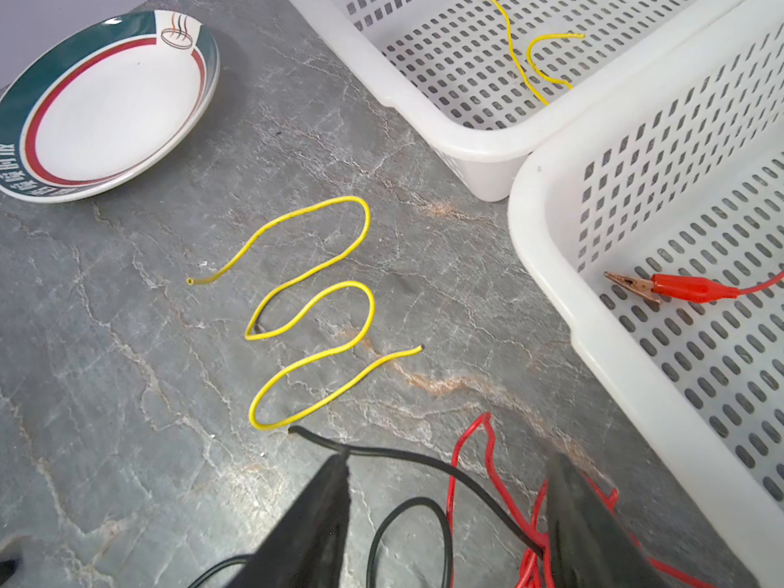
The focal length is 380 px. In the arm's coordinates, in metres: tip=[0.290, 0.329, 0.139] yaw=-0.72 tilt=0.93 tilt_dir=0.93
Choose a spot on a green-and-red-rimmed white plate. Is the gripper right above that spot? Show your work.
Green-and-red-rimmed white plate: at (108, 101)
Where the gripper would land: (466, 467)
Gap right in the picture ≈ -0.317 m
Gap up in the picture ≈ 0.278 m
Picture right, in the arm's axes = (cos(yaw), sin(yaw)) = (cos(-0.72), sin(-0.72)) = (0.752, -0.659)
Picture up, in the arm's axes = (-sin(yaw), cos(yaw)) = (0.659, 0.752)
Move = gap right * picture right + gap up * picture up = -0.317 * (0.752, -0.659) + 0.278 * (0.659, 0.752) = (-0.055, 0.418) m
Target = tip + move = (0.290, 0.329) + (-0.055, 0.418) = (0.235, 0.747) m
Distance to move = sqrt((-0.055)^2 + 0.418^2) = 0.422 m
Lined up (within 0.02 m)? 0.422 >= 0.02, so no
